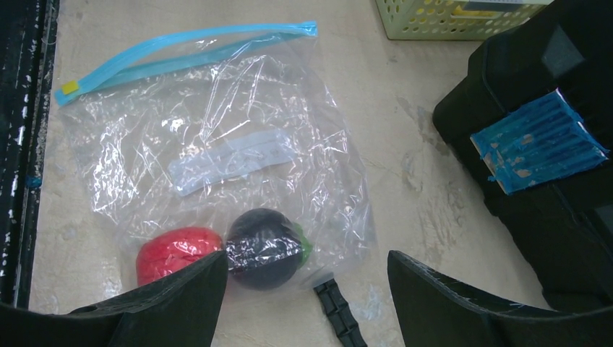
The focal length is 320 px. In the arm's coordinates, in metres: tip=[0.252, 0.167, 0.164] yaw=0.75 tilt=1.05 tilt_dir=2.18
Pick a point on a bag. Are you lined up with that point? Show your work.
Bag: at (215, 152)
Spot straight below the gripper: (275, 262)
Offset right in the picture ≈ -0.054 m
Offset up in the picture ≈ 0.106 m
Picture right, in the arm's axes = (cos(yaw), sin(yaw)) = (cos(0.75), sin(0.75)) = (0.732, 0.682)
Picture up, in the arm's axes = (-sin(yaw), cos(yaw)) = (-0.682, 0.732)
Move = offset right × picture right + offset up × picture up = -0.054 × (0.732, 0.682) + 0.106 × (-0.682, 0.732) = (-0.112, 0.041) m
Goal = tip + move = (0.252, 0.167) + (-0.112, 0.041) = (0.140, 0.208) m
Length of the move = √((-0.112)² + 0.041²) = 0.119 m
Lined up (within 0.02 m)? 0.119 ≥ 0.02, so no
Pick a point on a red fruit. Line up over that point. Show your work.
Red fruit: at (188, 243)
Spot straight below the gripper: (275, 262)
Offset right in the picture ≈ -0.065 m
Offset up in the picture ≈ 0.013 m
Picture right, in the arm's axes = (cos(yaw), sin(yaw)) = (cos(0.75), sin(0.75)) = (0.732, 0.682)
Picture up, in the arm's axes = (-sin(yaw), cos(yaw)) = (-0.682, 0.732)
Move = offset right × picture right + offset up × picture up = -0.065 × (0.732, 0.682) + 0.013 × (-0.682, 0.732) = (-0.056, -0.035) m
Goal = tip + move = (0.252, 0.167) + (-0.056, -0.035) = (0.196, 0.132) m
Length of the move = √((-0.056)² + (-0.035)²) = 0.066 m
Lined up already (within 0.02 m)? 0.066 ≥ 0.02, so no
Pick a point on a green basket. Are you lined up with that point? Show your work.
Green basket: at (418, 19)
Spot straight below the gripper: (275, 262)
Offset right in the picture ≈ 0.168 m
Offset up in the picture ≈ 0.283 m
Picture right, in the arm's axes = (cos(yaw), sin(yaw)) = (cos(0.75), sin(0.75)) = (0.732, 0.682)
Picture up, in the arm's axes = (-sin(yaw), cos(yaw)) = (-0.682, 0.732)
Move = offset right × picture right + offset up × picture up = 0.168 × (0.732, 0.682) + 0.283 × (-0.682, 0.732) = (-0.070, 0.322) m
Goal = tip + move = (0.252, 0.167) + (-0.070, 0.322) = (0.182, 0.489) m
Length of the move = √((-0.070)² + 0.322²) = 0.330 m
Lined up (within 0.02 m)? 0.330 ≥ 0.02, so no
